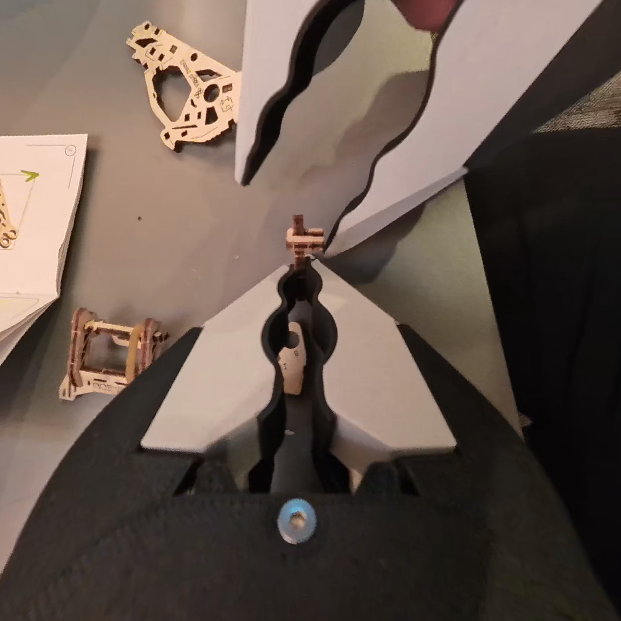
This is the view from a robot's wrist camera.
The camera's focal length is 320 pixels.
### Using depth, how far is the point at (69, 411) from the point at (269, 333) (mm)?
125

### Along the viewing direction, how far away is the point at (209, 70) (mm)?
157

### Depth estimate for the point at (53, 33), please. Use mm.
180

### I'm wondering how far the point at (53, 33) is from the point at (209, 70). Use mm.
113

